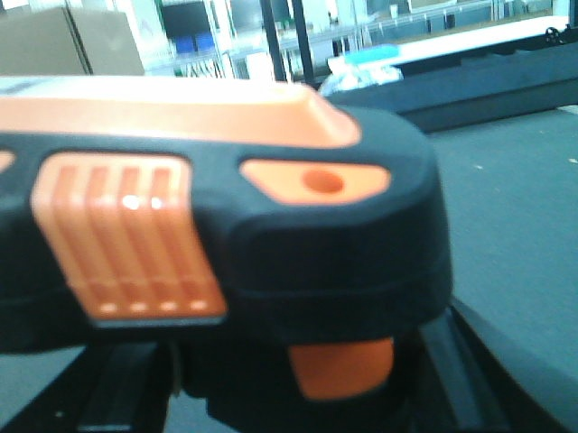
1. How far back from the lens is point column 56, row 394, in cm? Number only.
7.8
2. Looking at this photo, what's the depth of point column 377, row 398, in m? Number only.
0.091
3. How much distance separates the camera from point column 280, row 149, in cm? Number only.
6.3
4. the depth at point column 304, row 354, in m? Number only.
0.084
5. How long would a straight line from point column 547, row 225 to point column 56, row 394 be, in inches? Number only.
16.1
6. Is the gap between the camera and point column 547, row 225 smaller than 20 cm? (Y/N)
N
